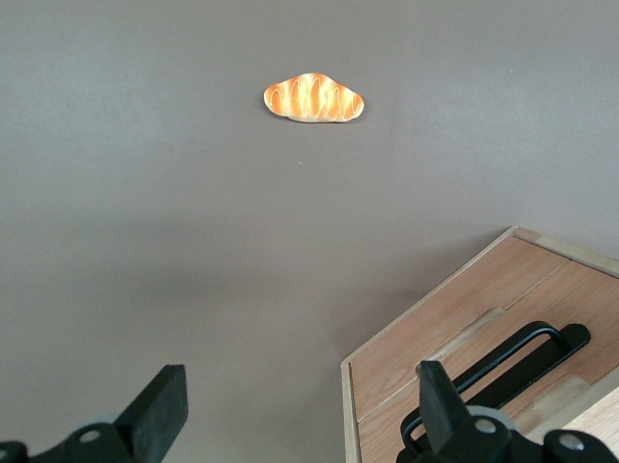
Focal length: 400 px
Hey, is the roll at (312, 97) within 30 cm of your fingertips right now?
no
